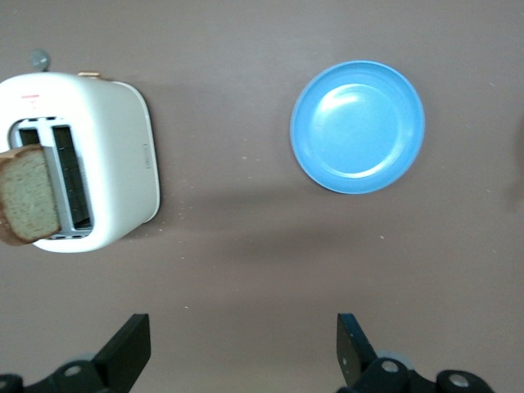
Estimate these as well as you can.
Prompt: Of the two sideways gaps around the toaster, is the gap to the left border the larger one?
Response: No

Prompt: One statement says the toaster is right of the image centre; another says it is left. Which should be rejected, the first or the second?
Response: The first

